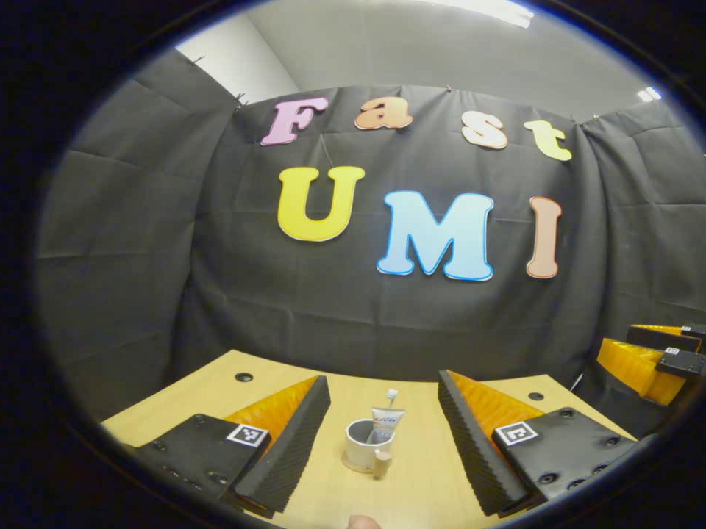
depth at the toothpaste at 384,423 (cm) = 30.6
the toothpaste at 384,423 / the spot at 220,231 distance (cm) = 101.6
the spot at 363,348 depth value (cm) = 85.3
